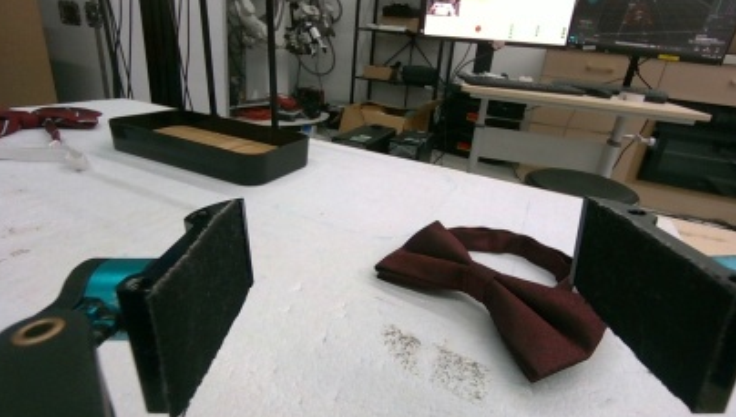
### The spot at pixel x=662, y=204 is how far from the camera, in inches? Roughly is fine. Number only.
84

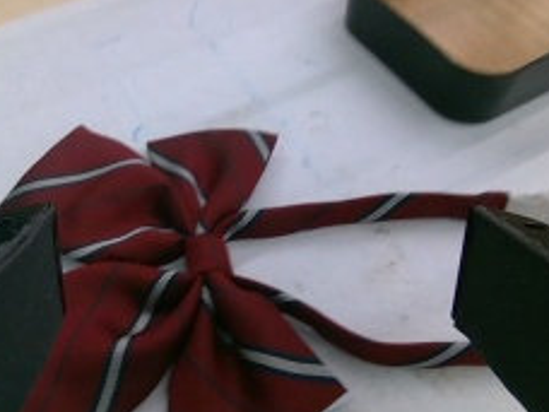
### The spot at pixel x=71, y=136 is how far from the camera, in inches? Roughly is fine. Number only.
9

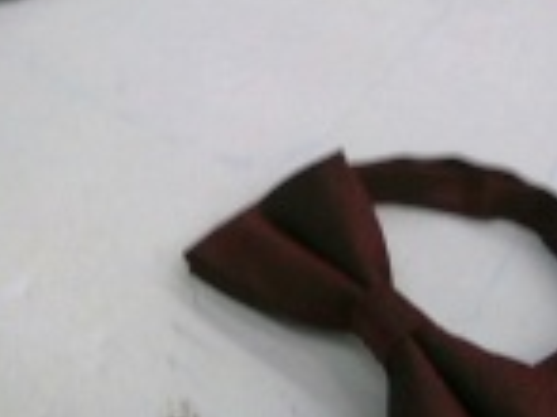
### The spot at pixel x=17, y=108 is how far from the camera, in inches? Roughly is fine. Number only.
11

